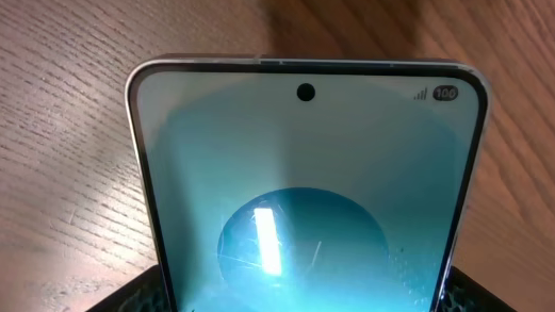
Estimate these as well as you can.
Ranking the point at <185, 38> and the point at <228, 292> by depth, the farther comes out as the point at <185, 38>.
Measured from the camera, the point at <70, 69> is 169 millimeters away.
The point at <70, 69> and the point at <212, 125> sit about 134 millimeters from each other.
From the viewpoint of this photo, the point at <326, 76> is 64 millimeters away.
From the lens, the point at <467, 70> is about 61 millimeters away.
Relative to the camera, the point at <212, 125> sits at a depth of 71 millimeters.
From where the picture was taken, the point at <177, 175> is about 76 millimeters away.
